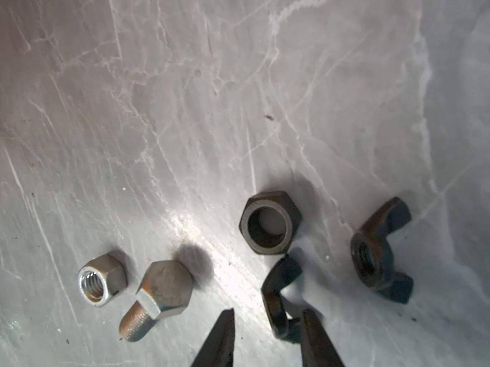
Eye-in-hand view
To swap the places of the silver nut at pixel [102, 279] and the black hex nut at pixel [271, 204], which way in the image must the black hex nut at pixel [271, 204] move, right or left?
left
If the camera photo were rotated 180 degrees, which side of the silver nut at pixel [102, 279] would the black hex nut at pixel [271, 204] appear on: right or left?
left
